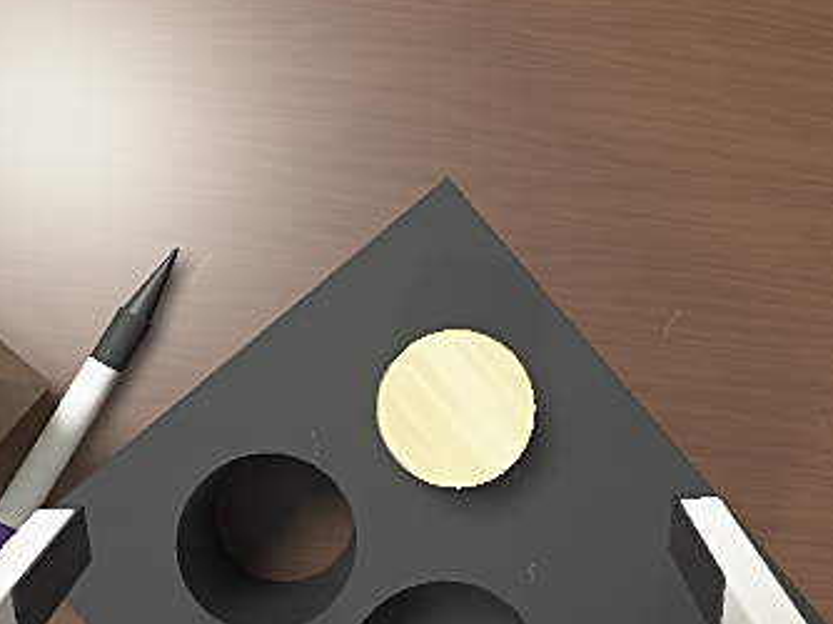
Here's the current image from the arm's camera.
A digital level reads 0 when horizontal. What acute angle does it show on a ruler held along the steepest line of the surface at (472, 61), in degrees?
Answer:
0°
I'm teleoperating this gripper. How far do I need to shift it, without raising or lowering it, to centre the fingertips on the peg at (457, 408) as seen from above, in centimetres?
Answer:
3 cm
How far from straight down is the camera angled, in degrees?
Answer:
7°
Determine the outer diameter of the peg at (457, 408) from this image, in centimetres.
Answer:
4 cm
